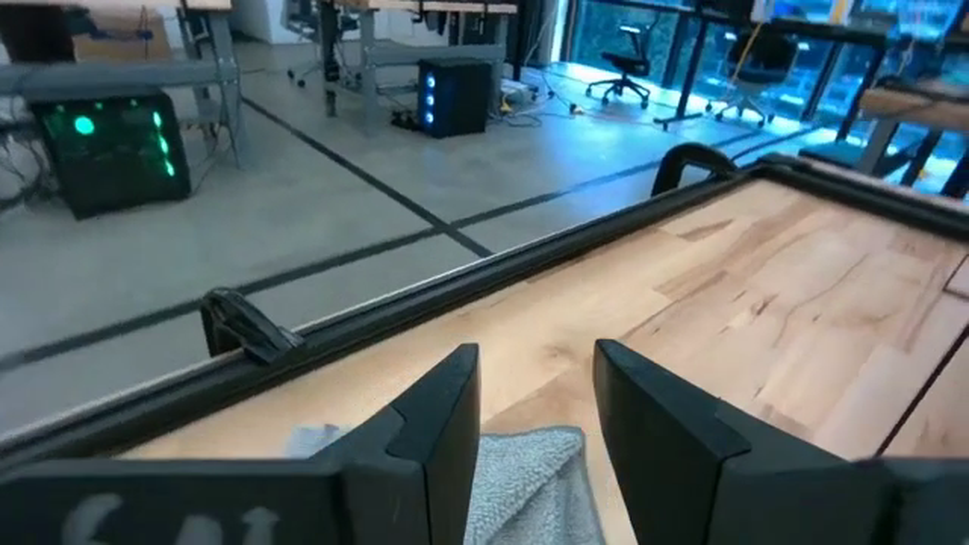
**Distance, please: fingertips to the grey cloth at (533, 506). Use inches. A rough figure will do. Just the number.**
6

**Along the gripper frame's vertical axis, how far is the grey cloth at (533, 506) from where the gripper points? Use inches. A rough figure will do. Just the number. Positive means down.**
5

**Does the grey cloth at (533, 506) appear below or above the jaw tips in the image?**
below

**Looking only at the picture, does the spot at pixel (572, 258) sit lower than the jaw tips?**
no

